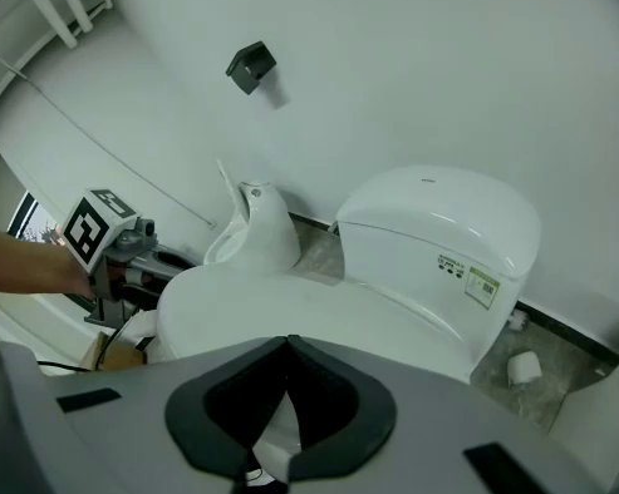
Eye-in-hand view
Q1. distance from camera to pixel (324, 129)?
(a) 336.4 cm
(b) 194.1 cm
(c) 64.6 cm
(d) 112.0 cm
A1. (c) 64.6 cm

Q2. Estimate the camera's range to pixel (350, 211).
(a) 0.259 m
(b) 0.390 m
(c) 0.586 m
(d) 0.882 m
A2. (b) 0.390 m

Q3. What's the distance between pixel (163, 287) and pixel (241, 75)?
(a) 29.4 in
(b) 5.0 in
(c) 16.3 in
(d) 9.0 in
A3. (a) 29.4 in

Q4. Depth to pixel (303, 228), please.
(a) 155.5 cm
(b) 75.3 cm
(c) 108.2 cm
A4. (a) 155.5 cm

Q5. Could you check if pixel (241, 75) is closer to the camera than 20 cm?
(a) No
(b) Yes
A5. (a) No

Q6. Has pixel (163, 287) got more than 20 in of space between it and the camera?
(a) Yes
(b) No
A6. (b) No

